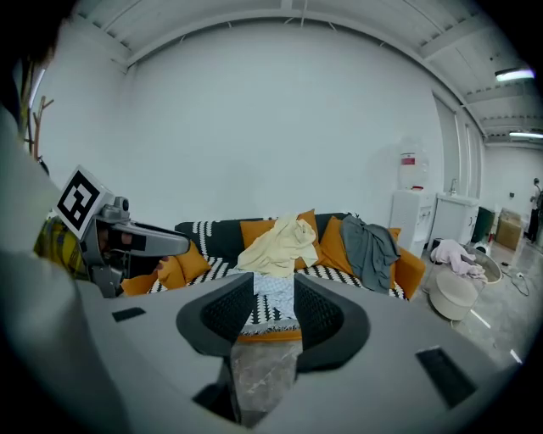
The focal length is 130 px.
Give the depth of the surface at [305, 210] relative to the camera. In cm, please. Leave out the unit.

99

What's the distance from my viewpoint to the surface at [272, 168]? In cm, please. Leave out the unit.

92

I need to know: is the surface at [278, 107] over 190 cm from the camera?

no

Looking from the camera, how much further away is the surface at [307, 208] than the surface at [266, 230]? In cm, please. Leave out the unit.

16

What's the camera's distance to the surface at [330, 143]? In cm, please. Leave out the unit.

87

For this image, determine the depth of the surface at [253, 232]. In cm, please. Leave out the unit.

84

